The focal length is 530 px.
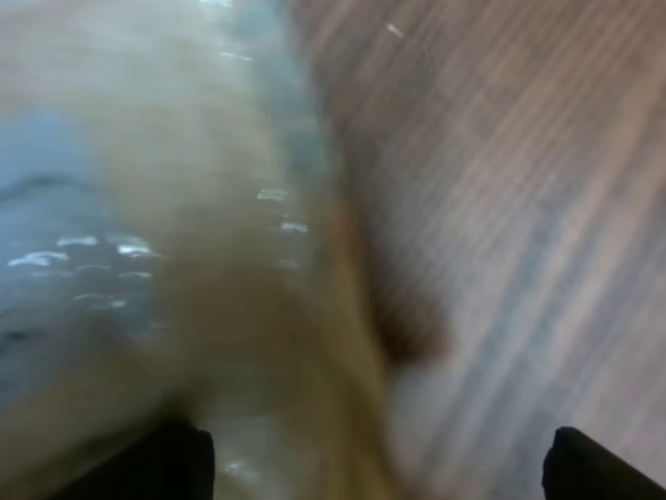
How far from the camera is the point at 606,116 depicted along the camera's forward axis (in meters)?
0.10

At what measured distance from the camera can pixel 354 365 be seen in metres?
0.11

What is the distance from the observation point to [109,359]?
10.2 centimetres

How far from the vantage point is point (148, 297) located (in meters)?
0.10

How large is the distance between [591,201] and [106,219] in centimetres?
9.6

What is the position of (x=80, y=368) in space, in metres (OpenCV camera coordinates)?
(-0.047, 0.022, 0.102)

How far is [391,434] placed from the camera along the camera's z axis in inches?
4.56

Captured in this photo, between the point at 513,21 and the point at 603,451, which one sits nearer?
the point at 603,451

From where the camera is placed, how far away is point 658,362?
12.1 centimetres

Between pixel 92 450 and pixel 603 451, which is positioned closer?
pixel 603 451

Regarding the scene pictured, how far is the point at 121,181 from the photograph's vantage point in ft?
0.32

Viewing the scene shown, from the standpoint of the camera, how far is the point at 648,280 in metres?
0.12

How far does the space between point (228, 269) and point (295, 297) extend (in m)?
0.01

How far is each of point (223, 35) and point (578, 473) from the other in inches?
3.63

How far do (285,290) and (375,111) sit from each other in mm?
38

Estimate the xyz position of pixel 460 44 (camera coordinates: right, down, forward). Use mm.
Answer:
(24, -38, 98)

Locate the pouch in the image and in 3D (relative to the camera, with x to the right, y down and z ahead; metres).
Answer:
[93, 263], at (-0.043, 0.002, 0.098)
